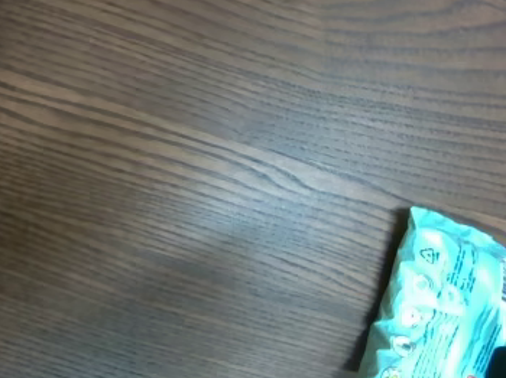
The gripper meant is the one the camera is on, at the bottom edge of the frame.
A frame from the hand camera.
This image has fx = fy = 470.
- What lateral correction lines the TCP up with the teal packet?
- Right by 12.3 centimeters
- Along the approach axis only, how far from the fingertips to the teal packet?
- 13.6 centimeters
